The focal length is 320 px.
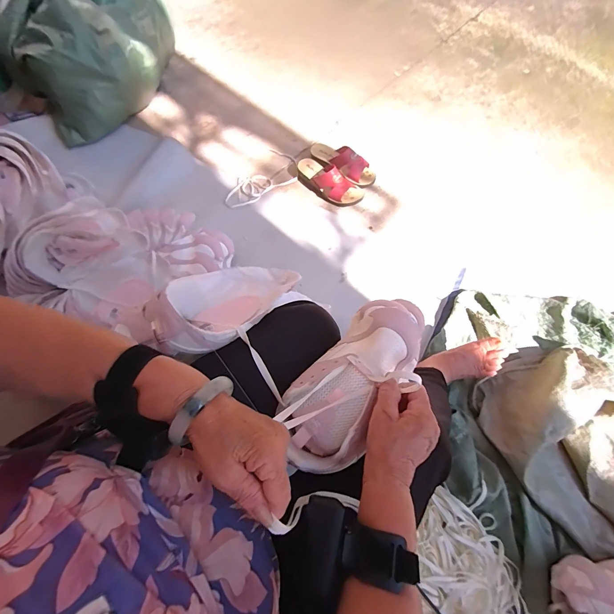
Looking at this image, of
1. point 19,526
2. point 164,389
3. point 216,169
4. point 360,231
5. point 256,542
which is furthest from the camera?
point 216,169

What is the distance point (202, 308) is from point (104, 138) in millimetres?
961

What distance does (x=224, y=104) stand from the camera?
113.3cm

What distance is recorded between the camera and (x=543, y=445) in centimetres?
62.2

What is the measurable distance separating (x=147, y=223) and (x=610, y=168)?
4.559 ft

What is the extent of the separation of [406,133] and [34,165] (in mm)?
1065

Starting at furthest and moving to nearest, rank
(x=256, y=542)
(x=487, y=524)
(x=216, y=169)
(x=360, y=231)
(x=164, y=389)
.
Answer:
(x=216, y=169) → (x=360, y=231) → (x=487, y=524) → (x=256, y=542) → (x=164, y=389)

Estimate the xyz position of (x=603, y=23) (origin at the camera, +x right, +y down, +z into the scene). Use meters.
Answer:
(1.202, -1.148, 1.316)

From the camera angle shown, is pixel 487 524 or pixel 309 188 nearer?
pixel 487 524

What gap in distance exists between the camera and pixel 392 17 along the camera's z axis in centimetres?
141.5

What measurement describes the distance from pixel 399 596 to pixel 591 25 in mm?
2030

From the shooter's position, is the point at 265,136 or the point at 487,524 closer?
the point at 487,524

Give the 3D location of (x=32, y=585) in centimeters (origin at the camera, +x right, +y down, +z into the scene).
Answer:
(-14.8, 15.0, 17.6)

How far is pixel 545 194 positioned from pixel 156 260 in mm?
1121

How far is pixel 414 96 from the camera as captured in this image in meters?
1.174

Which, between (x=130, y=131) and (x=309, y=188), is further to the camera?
(x=130, y=131)

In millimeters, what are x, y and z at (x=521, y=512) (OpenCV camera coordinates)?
(429, 412, 651)

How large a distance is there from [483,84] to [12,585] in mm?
1606

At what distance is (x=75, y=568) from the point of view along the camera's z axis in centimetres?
18.7

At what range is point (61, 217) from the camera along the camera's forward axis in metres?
0.658

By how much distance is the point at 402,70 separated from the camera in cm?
123.5

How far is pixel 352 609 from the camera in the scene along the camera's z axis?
249mm

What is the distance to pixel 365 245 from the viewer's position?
91.6 cm
